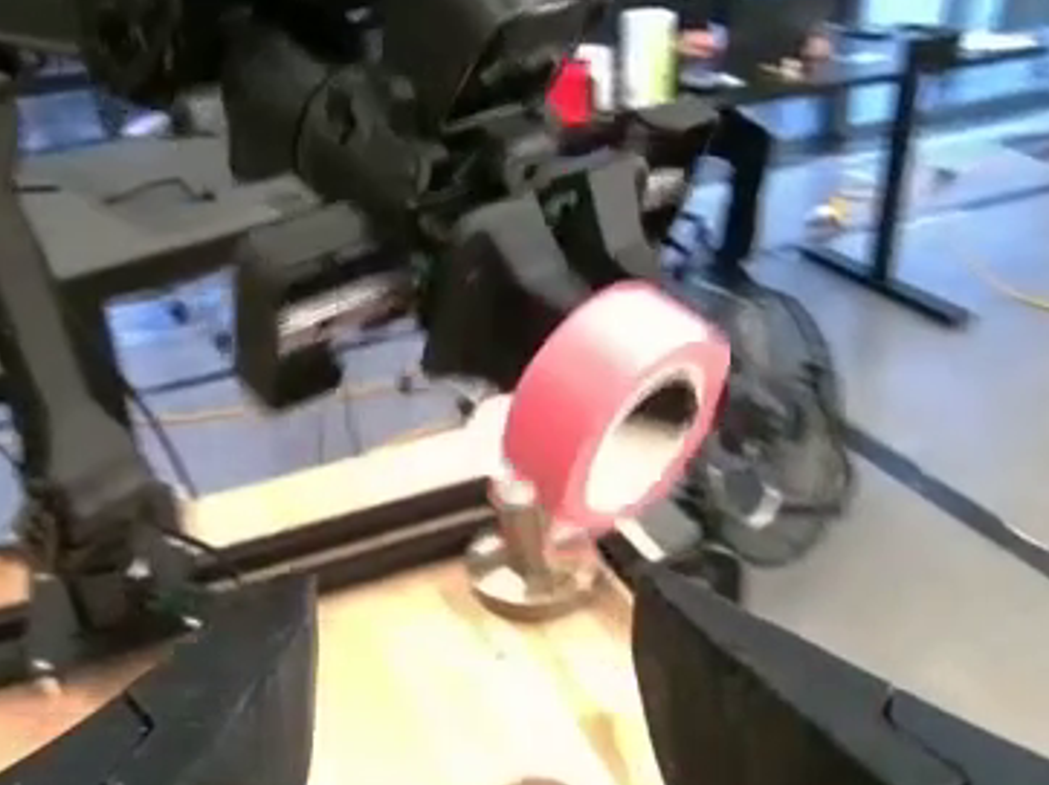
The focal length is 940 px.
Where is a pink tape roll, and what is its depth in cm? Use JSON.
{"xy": [630, 346], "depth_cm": 22.5}
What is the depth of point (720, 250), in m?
3.166
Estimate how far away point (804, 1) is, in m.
2.505
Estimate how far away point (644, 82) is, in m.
2.306
